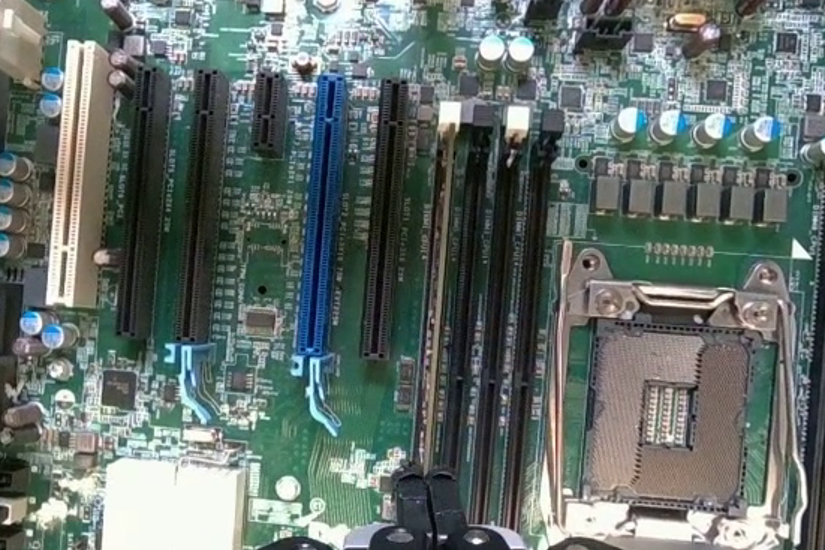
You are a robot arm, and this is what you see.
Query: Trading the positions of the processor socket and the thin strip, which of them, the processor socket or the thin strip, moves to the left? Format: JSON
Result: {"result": "the processor socket"}
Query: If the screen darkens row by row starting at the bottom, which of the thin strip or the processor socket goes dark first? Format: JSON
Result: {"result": "the processor socket"}
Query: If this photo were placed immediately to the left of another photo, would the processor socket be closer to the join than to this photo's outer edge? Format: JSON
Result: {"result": "yes"}
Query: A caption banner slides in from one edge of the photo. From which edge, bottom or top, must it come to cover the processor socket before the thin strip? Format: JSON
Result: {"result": "bottom"}
